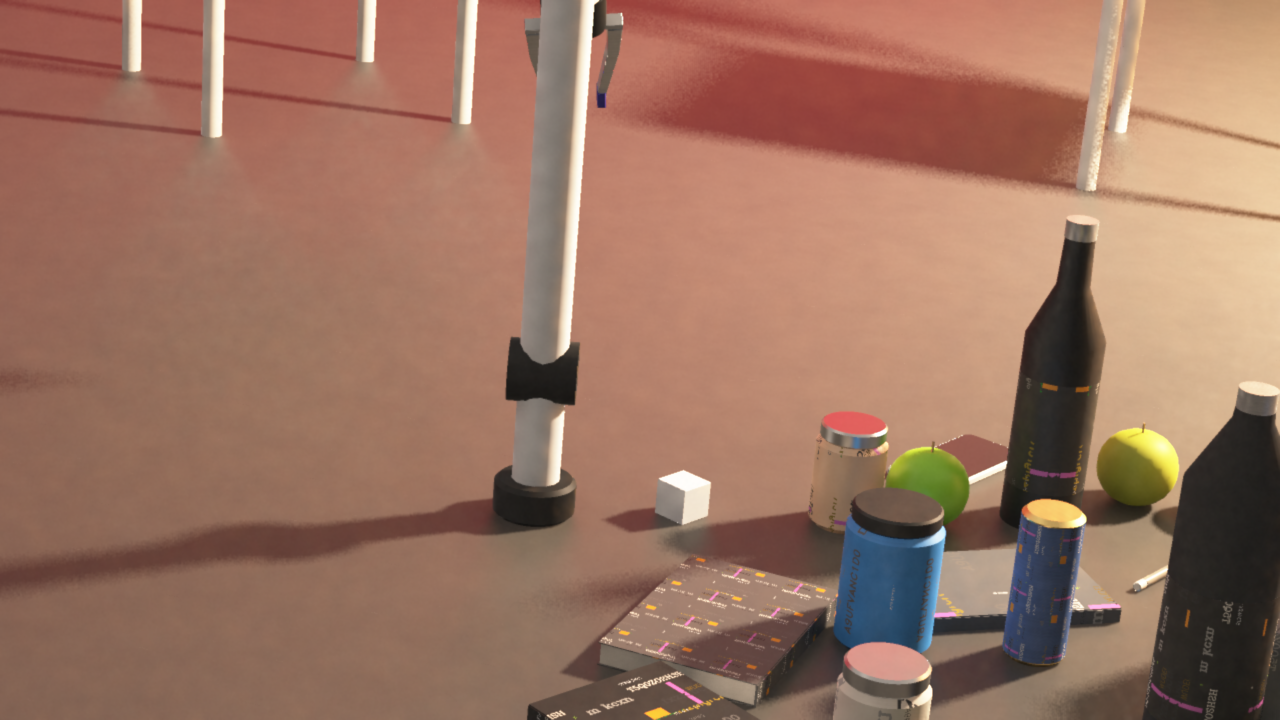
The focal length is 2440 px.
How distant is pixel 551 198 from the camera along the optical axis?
83.76 inches

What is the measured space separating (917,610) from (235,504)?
2.099ft

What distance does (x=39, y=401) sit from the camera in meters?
2.430

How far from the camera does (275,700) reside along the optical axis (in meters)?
1.893

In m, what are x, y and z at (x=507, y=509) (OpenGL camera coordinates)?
(-0.121, -0.137, -2.238)

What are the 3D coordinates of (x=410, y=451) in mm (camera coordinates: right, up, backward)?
(-224, -89, -2386)

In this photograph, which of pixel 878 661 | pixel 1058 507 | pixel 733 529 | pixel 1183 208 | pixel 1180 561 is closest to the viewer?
pixel 878 661

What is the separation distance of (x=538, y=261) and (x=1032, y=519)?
1.602 ft

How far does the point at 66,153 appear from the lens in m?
3.261

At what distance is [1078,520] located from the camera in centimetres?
201.4

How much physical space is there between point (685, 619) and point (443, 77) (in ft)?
6.356

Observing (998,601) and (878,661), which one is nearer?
(878,661)

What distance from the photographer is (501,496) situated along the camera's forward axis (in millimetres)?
2240

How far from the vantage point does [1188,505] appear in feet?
6.032

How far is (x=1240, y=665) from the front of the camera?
1.852 m

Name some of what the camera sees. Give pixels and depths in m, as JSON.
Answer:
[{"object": "bottle", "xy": [1057, 385], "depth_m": 2.267}]

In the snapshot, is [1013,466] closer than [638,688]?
No

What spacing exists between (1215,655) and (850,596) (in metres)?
0.321
